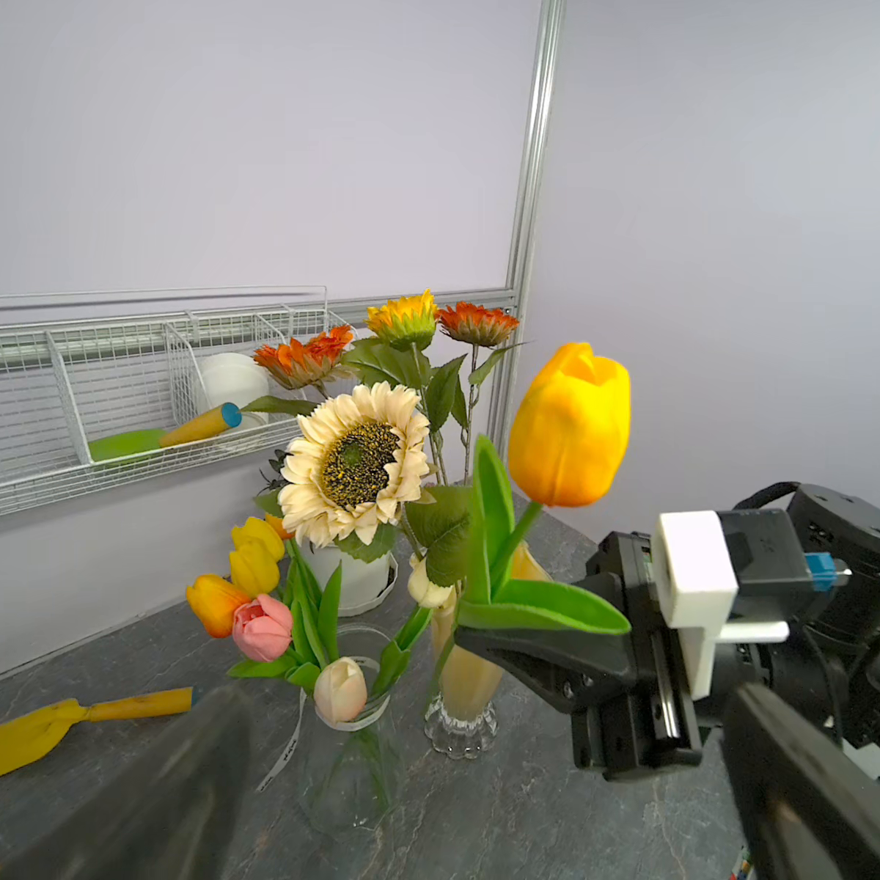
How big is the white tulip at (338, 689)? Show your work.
Actual size ~ 3.8 cm
Edges: (327, 666), (353, 719)
Size in pixels = sqrt((353 - 327)**2 + (719 - 666)**2) = 59 px
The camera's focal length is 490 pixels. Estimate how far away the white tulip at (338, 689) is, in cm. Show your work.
Depth = focal length * actual size / size in pixels = 490 * 3.8 / 59 = 31.6 cm
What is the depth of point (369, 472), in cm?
28.5
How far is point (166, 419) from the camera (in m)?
0.65
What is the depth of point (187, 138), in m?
0.56
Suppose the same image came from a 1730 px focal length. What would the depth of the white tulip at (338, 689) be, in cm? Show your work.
Depth = focal length * actual size / size in pixels = 1730 * 3.8 / 59 = 111.4 cm
